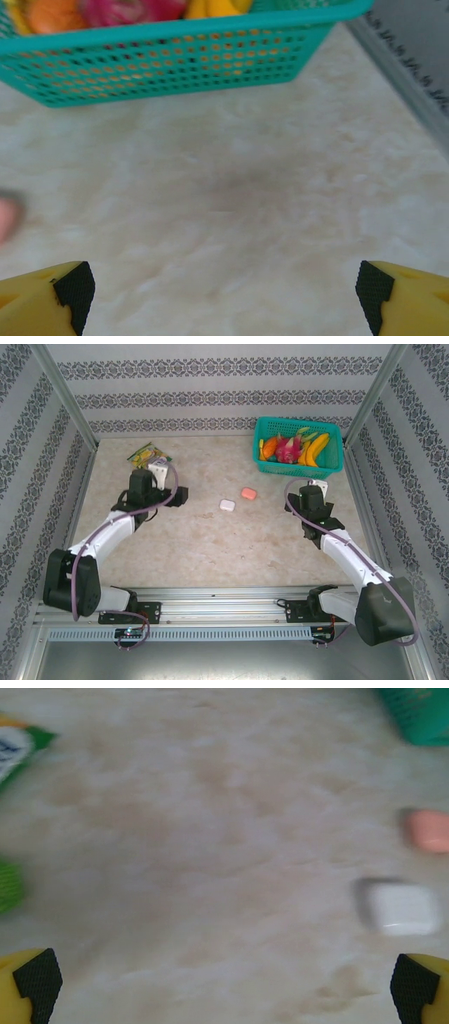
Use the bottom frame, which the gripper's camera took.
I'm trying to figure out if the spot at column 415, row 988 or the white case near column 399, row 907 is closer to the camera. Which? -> That's the spot at column 415, row 988.
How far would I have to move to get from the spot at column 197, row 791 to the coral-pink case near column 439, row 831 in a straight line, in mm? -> 232 millimeters or so.
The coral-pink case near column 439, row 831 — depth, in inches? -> Close to 12.5 inches.
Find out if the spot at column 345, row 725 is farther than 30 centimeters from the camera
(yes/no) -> Yes
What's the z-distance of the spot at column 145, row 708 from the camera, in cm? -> Somewhere near 35.4 centimeters.
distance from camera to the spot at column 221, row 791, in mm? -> Around 321 millimeters.
